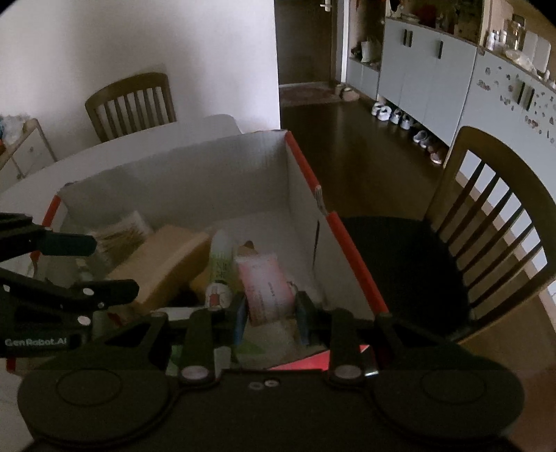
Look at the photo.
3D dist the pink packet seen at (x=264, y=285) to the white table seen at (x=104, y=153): 54.9 cm.
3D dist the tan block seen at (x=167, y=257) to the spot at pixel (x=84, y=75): 125.5 cm.
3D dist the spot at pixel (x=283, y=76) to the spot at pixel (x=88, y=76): 221.1 cm.
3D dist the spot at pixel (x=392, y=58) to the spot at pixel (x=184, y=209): 230.9 cm.
